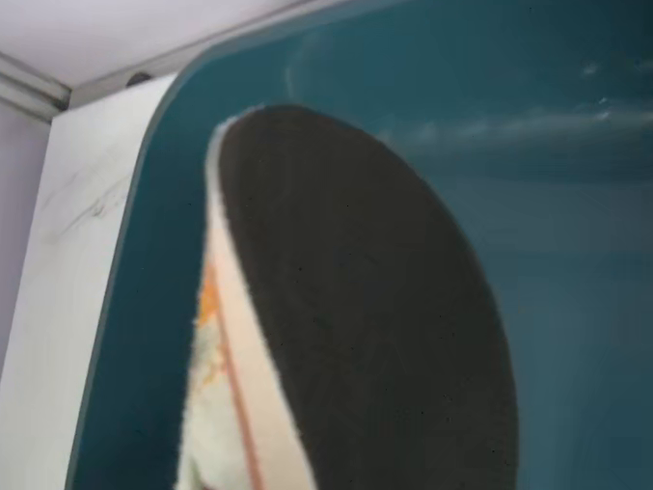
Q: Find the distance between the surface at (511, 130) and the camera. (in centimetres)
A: 27.9 centimetres from the camera.
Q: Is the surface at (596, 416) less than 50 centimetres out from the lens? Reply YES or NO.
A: YES
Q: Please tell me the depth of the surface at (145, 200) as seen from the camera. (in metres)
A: I'd estimate 0.314 metres.
